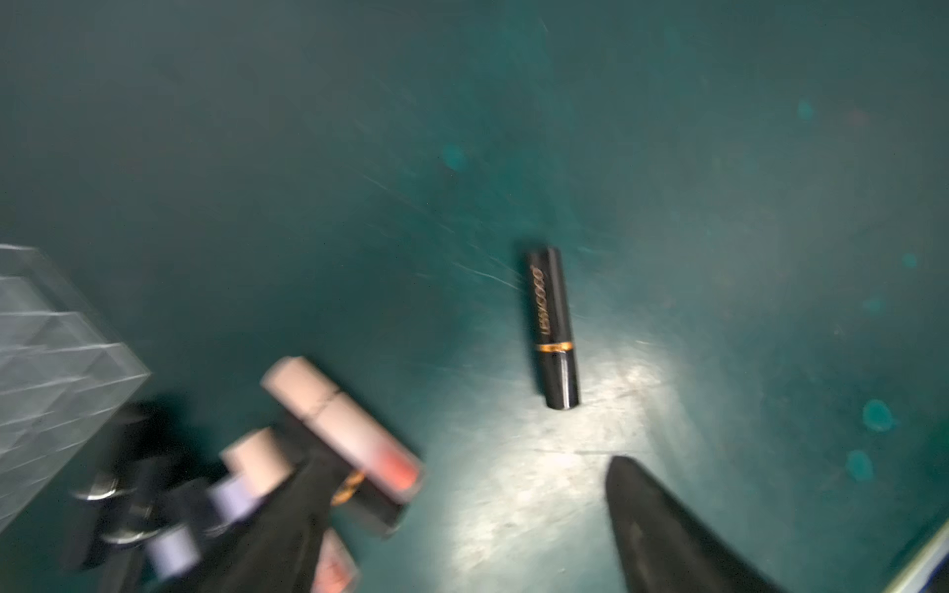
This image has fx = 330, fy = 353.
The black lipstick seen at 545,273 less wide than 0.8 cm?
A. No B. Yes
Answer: A
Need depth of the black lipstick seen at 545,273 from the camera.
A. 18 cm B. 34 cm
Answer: A
